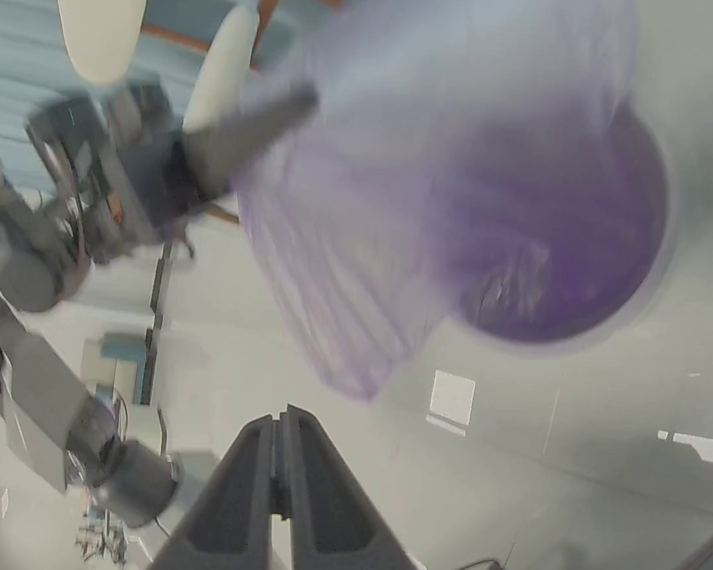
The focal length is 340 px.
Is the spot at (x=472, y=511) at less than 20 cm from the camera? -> no
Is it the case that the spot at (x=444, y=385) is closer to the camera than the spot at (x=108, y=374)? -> yes
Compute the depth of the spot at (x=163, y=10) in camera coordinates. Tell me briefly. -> It's roughly 52.8 cm from the lens.
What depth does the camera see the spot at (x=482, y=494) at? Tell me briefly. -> Close to 42.0 cm.
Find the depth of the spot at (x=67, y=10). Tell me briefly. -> Its depth is about 39.1 cm.
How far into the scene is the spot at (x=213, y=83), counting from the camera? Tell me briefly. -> 38.7 cm, roughly.
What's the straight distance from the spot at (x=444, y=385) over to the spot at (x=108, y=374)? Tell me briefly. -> Around 384.7 cm.
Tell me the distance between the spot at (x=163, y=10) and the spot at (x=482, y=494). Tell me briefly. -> Best guess: 106.6 cm.
